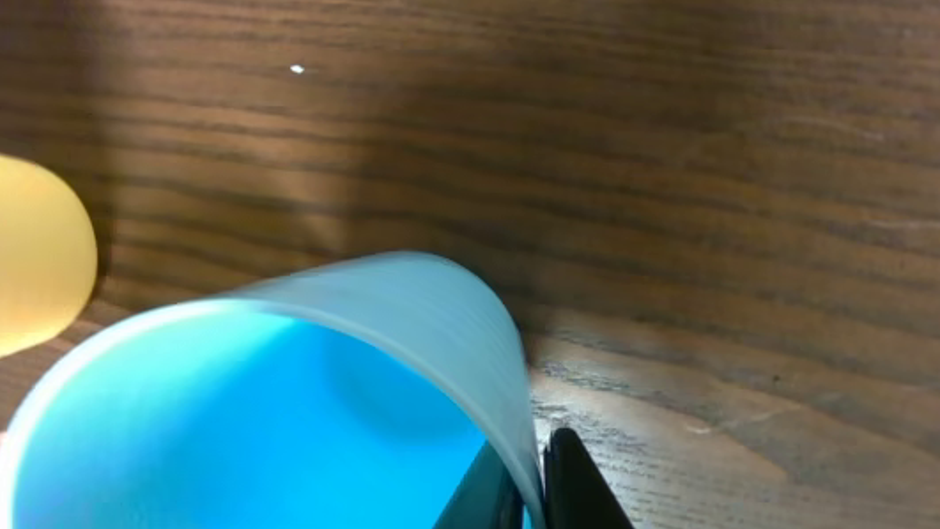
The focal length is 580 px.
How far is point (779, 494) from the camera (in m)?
0.150
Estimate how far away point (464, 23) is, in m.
0.156
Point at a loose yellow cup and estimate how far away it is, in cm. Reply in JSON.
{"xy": [13, 255], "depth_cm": 14.7}
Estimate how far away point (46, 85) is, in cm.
17.7
